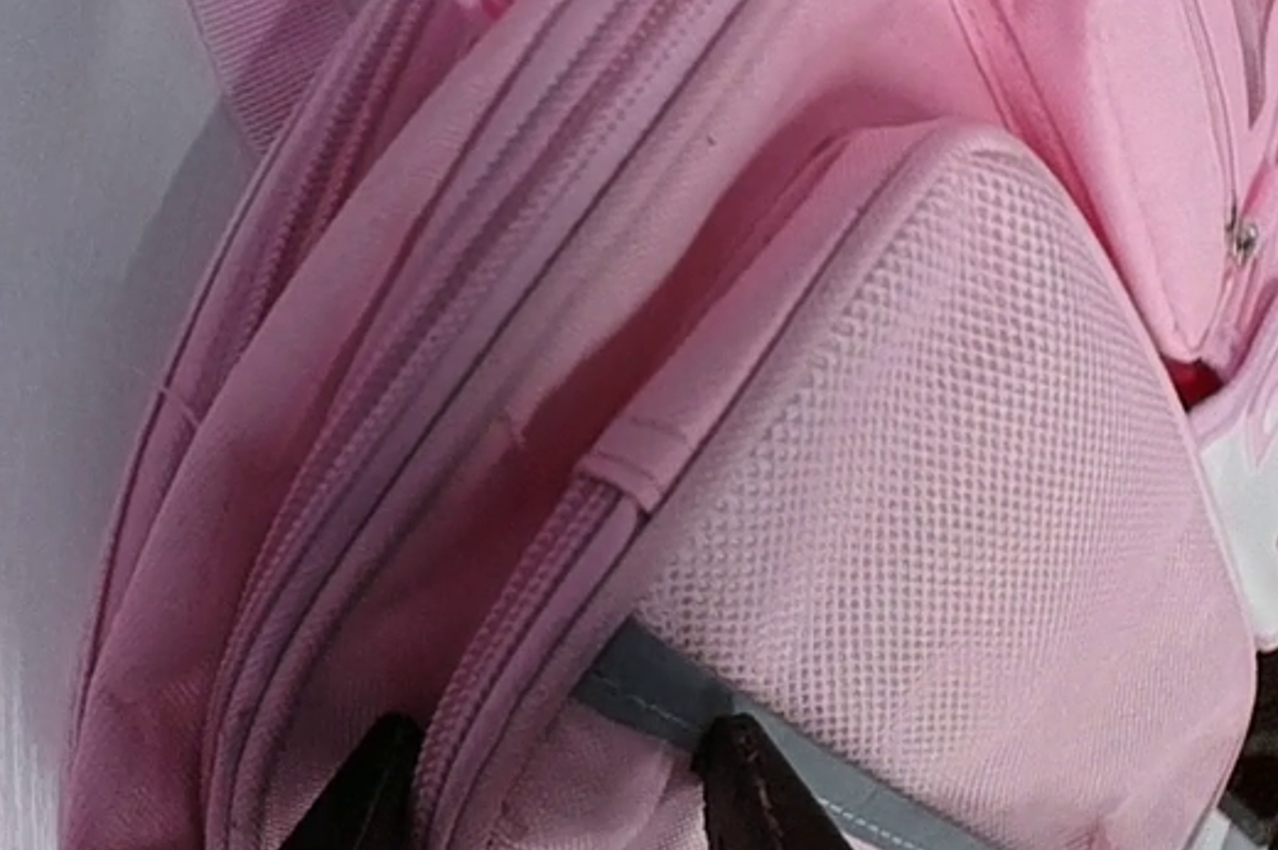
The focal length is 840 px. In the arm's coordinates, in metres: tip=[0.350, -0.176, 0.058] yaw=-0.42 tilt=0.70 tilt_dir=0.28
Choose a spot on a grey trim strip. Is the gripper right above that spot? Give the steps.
Grey trim strip: pixel (672, 694)
Going straight down, the gripper lands at: (579, 744)
Gap right in the picture: about 0.005 m
Gap up in the picture: about 0.011 m
Picture right, in the arm's axes = (cos(yaw), sin(yaw)) = (cos(-0.42), sin(-0.42)) = (0.913, -0.408)
Picture up, in the arm's axes = (-sin(yaw), cos(yaw)) = (0.408, 0.913)
Move = gap right * picture right + gap up * picture up = 0.005 * (0.913, -0.408) + 0.011 * (0.408, 0.913) = (0.009, 0.008) m
New position = tip + move = (0.350, -0.176) + (0.009, 0.008) = (0.359, -0.168) m
Length of the move = sqrt(0.009^2 + 0.008^2) = 0.012 m
Lined up (within 0.02 m)? 0.012 < 0.02, so yes
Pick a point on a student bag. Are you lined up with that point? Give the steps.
Student bag: pixel (795, 239)
Going straight down, the gripper lands at: (579, 744)
Gap right in the picture: about 0.017 m
Gap up in the picture: about 0.060 m
Picture right, in the arm's axes = (cos(yaw), sin(yaw)) = (cos(-0.42), sin(-0.42)) = (0.913, -0.408)
Picture up, in the arm's axes = (-sin(yaw), cos(yaw)) = (0.408, 0.913)
Move = gap right * picture right + gap up * picture up = 0.017 * (0.913, -0.408) + 0.060 * (0.408, 0.913) = (0.040, 0.048) m
New position = tip + move = (0.350, -0.176) + (0.040, 0.048) = (0.390, -0.128) m
Length of the move = sqrt(0.040^2 + 0.048^2) = 0.062 m
Lined up (within 0.02 m)? 0.062 >= 0.02, so no
